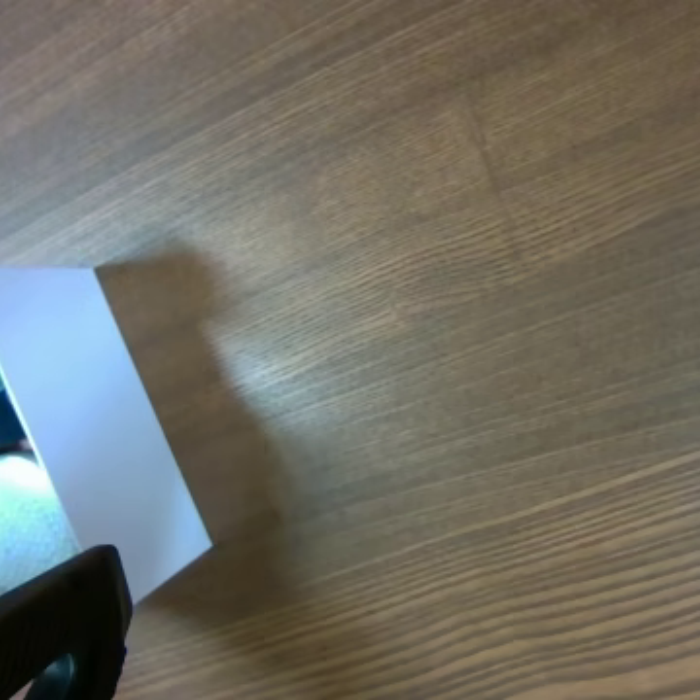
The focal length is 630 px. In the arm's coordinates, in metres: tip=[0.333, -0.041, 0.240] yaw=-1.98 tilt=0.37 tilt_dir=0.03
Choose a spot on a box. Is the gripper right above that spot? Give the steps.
Box: at (37, 308)
Spot straight below the gripper: (522, 370)
Gap right in the image: about -0.259 m
Gap up in the image: about 0.032 m
Image right, in the arm's axes = (cos(yaw), sin(yaw)) = (cos(-1.98), sin(-1.98)) = (-0.398, -0.917)
Image up, in the arm's axes = (-sin(yaw), cos(yaw)) = (0.917, -0.398)
Move = gap right * image right + gap up * image up = -0.259 * (-0.398, -0.917) + 0.032 * (0.917, -0.398) = (0.132, 0.225) m
Target = tip + move = (0.333, -0.041) + (0.132, 0.225) = (0.465, 0.184) m
Distance to move = sqrt(0.132^2 + 0.225^2) = 0.261 m
Lined up (within 0.02 m)? 0.261 >= 0.02, so no
